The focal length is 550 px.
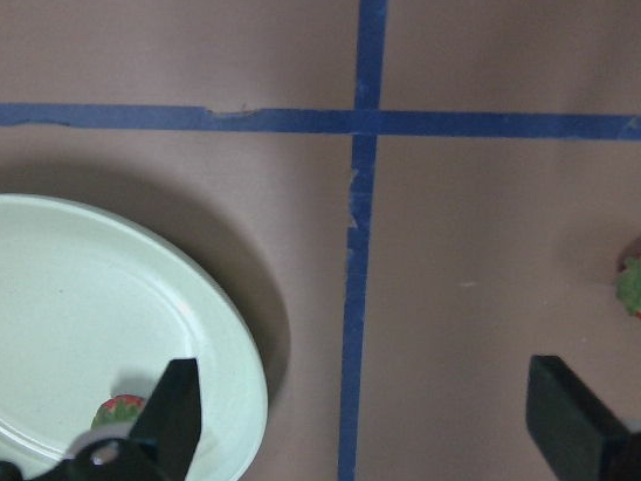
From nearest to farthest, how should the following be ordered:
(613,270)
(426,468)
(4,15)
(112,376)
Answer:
(4,15), (613,270), (112,376), (426,468)

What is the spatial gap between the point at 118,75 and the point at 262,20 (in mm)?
61

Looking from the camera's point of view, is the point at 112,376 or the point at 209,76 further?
the point at 112,376

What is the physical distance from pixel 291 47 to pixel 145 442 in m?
0.148

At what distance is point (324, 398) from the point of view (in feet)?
0.932

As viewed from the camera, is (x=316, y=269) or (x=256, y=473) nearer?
(x=316, y=269)

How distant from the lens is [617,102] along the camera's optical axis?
0.202 m

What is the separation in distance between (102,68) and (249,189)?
0.240 feet

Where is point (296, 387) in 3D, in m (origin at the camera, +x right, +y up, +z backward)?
(-0.012, -0.076, -0.282)

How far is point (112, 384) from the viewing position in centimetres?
28.1

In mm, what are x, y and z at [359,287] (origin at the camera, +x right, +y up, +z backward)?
(18, -21, -250)

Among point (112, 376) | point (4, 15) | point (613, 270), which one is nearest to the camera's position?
point (4, 15)

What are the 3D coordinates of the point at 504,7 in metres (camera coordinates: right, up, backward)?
(0.064, 0.081, -0.190)

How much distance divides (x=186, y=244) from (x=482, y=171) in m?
0.131

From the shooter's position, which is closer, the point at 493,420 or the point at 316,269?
the point at 316,269

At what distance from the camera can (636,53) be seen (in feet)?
0.633

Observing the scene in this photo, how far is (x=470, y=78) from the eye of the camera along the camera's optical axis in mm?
202

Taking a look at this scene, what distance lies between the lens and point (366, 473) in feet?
1.015

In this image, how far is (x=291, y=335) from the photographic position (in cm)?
26.6

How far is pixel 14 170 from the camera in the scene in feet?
0.771

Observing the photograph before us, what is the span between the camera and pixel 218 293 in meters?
0.228

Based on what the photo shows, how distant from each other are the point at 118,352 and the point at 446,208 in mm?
172

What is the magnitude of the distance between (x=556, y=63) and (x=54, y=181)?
20.8 centimetres
